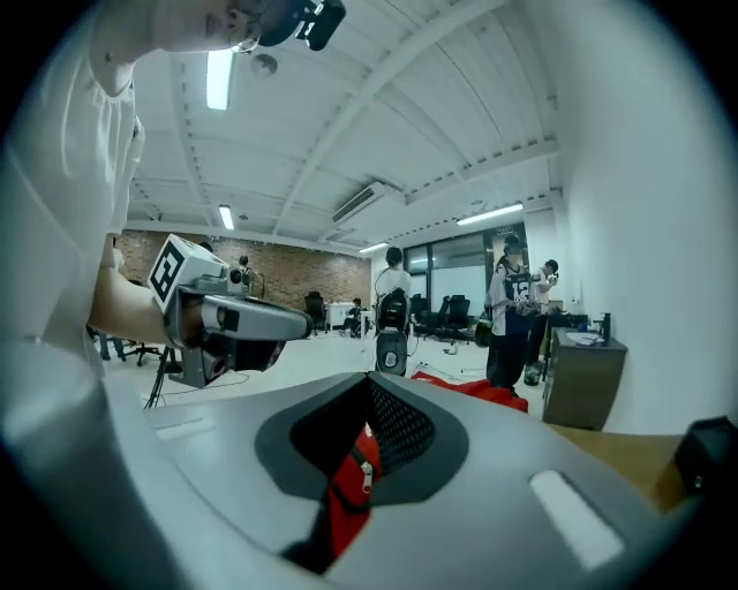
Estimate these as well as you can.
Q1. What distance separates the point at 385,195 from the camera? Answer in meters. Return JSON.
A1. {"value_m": 2.54}

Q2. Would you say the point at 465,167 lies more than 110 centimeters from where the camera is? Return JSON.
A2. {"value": true}

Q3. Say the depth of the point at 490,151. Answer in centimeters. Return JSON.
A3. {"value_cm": 164}

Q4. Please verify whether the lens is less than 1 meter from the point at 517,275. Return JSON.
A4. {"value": false}

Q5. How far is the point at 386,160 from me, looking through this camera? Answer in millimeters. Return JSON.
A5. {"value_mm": 2134}

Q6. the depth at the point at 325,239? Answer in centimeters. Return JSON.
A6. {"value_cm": 480}

